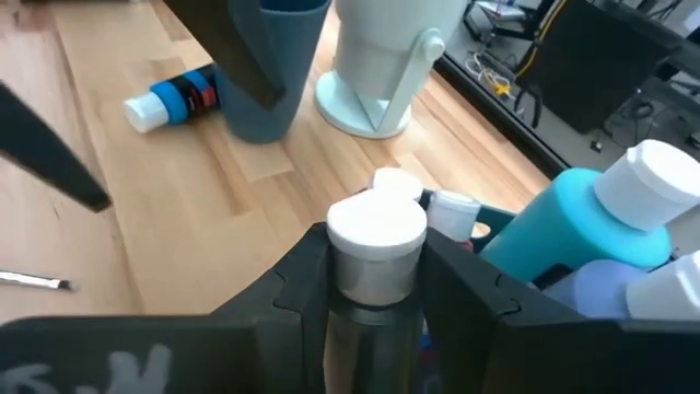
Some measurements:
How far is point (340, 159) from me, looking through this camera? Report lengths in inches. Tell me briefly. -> Point (340, 159) has a depth from the camera of 12.7in.
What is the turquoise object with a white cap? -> A bottle
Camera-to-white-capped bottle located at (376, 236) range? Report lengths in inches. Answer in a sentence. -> The white-capped bottle located at (376, 236) appears at a camera distance of 3.5in.
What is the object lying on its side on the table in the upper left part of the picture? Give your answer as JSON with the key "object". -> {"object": "small paint bottle"}
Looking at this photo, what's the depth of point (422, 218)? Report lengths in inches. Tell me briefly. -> Point (422, 218) has a depth from the camera of 3.8in.
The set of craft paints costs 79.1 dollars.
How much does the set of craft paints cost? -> The set of craft paints costs 79.1 dollars.
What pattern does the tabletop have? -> Wood grain in planks
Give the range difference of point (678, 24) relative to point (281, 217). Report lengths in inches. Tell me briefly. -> Depth-wise, point (678, 24) exceeds point (281, 217) by 71.9in.
